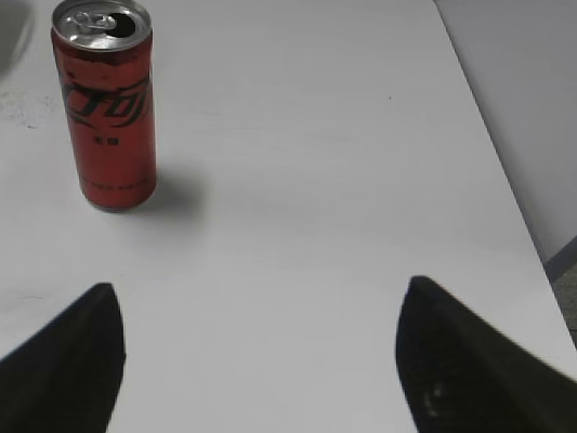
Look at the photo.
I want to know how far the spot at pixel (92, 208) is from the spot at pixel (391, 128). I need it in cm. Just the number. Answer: 26.8
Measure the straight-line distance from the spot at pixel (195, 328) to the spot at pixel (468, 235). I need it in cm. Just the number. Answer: 22.5
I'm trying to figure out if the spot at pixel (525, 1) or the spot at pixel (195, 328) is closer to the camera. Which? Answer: spot at pixel (195, 328)
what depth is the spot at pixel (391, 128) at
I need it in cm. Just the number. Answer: 48.6
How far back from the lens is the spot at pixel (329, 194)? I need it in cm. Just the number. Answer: 42.7
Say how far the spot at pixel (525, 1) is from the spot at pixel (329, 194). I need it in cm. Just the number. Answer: 24.6
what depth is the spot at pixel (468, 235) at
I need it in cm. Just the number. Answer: 42.4
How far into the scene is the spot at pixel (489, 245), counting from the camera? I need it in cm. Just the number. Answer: 42.3
